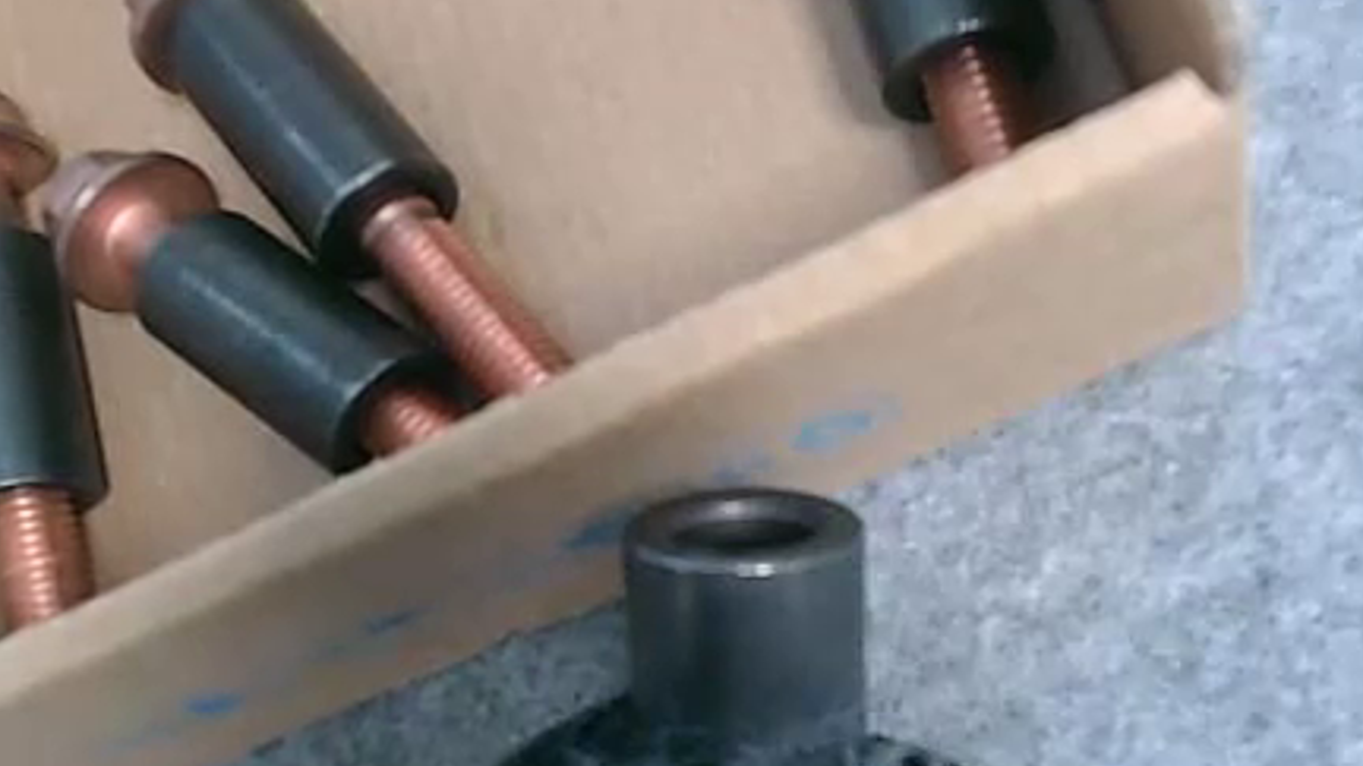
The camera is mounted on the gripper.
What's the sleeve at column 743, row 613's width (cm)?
Approx. 2 cm.

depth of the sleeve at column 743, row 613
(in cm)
Approx. 11 cm.

